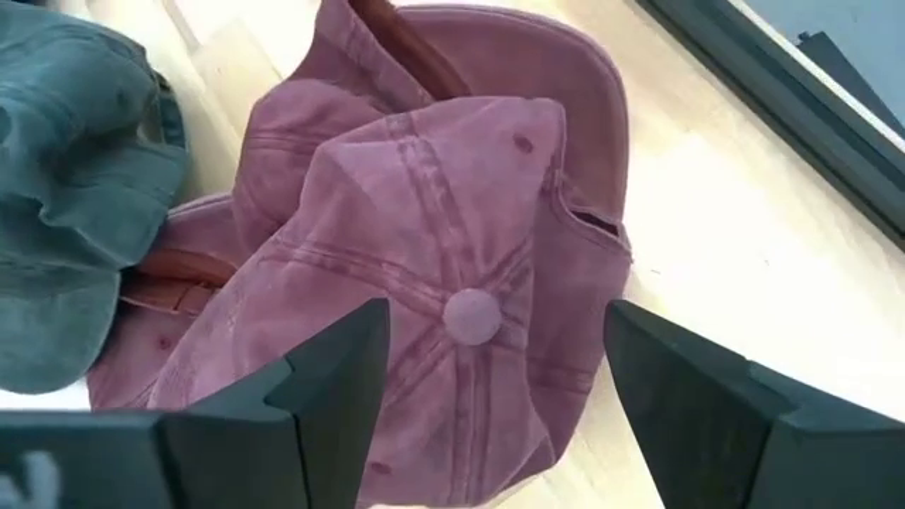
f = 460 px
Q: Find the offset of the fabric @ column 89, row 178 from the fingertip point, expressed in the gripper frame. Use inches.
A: 7.7 in to the left, 0.4 in up, 5.3 in forward
